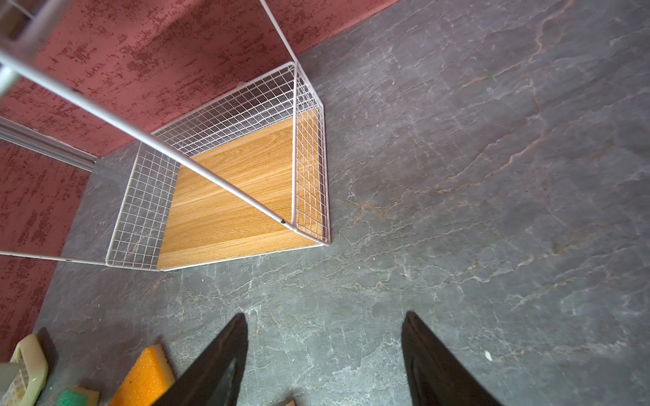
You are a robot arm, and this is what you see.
### Which side edge, left or right, would the bottom board at pixel (x=217, y=229) leave the frame through if it took the shortest horizontal path out?
a) right b) left
b) left

### To put the orange sponge at pixel (x=150, y=379) at the image centre by turning the camera, should the camera turn right or left?
a) right b) left
b) left

### From the wrist camera's view, on which side of the gripper, right or left, could another object sit while sharing the orange sponge at pixel (x=150, y=379)'s side?
a) left b) right
a) left

